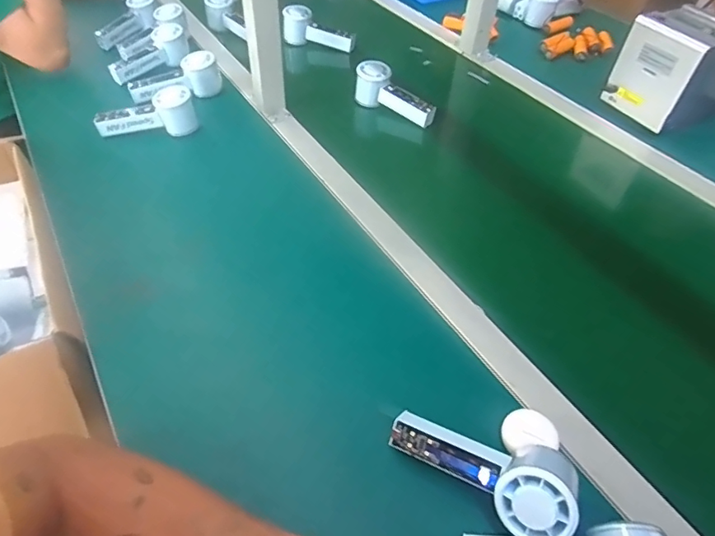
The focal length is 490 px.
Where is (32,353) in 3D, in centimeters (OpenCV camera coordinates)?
(-32.2, 8.4, 47.6)

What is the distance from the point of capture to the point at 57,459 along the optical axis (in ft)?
1.212

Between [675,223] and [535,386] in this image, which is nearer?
[535,386]

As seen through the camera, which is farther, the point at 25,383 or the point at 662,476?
the point at 662,476

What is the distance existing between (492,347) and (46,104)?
845 mm

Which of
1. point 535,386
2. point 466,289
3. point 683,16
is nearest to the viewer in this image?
point 535,386

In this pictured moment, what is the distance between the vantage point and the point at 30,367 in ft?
1.560

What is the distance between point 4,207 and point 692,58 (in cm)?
99.3

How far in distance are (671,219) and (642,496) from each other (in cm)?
57.2

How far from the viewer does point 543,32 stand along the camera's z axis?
1040mm

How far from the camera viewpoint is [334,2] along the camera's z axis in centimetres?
131.1

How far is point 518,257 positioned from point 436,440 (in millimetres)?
755

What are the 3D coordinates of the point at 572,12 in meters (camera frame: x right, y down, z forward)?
(0.466, -0.558, 1.074)

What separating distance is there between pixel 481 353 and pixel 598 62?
2.304 ft

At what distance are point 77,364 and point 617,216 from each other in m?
0.901

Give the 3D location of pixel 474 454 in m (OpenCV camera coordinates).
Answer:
(0.095, 0.153, 0.415)

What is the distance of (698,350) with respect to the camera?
2.740ft

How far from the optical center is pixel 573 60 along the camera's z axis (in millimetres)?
963

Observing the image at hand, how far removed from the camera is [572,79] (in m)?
0.959

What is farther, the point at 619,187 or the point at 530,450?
the point at 619,187

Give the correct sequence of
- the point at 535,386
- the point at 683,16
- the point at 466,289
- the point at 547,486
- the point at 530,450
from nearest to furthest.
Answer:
the point at 547,486 < the point at 530,450 < the point at 535,386 < the point at 683,16 < the point at 466,289

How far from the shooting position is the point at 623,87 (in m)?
0.808

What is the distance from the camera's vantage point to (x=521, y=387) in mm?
508
